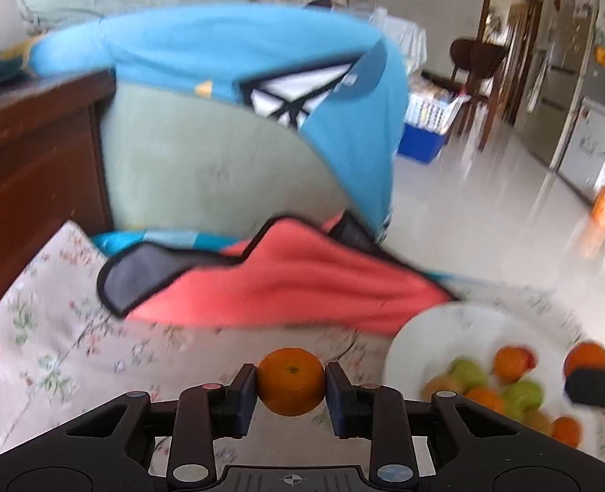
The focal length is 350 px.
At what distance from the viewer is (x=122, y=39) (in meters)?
0.273

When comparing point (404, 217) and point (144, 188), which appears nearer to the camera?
point (144, 188)

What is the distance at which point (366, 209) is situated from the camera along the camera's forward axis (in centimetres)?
34.7

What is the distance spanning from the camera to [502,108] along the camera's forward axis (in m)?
3.593

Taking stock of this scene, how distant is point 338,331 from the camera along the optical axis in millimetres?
273

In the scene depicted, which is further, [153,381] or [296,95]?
[296,95]

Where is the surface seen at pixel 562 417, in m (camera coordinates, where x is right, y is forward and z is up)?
(0.199, 0.186, -0.121)

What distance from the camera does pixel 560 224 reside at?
1438 millimetres

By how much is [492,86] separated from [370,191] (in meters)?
2.256

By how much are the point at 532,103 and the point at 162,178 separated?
3.565m

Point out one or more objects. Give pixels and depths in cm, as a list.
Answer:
- floral cloth (36, 362): 19.2 cm
- orange (291, 381): 12.3 cm

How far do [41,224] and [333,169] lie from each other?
274 mm

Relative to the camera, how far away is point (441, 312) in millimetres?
280

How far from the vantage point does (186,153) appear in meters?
0.335

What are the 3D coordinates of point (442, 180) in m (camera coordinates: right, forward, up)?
(0.650, 1.521, 0.317)

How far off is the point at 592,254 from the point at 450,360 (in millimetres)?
1635

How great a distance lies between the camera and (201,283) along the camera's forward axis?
244mm

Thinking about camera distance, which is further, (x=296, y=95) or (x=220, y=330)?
(x=296, y=95)
